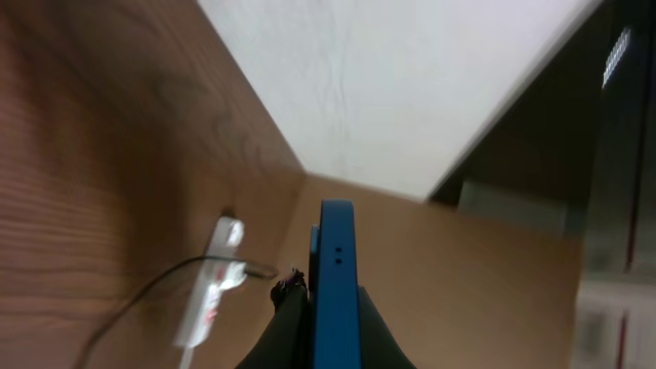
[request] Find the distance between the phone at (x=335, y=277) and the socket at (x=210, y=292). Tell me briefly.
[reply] Roughly 51.4 cm in a straight line.
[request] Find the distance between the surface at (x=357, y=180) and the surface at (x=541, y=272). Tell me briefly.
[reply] Roughly 51.8 cm in a straight line.
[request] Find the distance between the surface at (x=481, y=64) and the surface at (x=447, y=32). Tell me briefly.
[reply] Roughly 5.5 cm in a straight line.
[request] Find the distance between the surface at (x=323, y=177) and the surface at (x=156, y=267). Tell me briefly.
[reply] Roughly 61.3 cm in a straight line.
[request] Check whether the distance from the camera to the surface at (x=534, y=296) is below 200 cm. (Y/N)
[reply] Y
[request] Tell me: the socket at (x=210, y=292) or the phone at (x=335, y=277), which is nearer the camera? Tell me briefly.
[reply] That would be the phone.
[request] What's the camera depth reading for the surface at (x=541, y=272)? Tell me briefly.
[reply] About 82.3 cm from the camera.
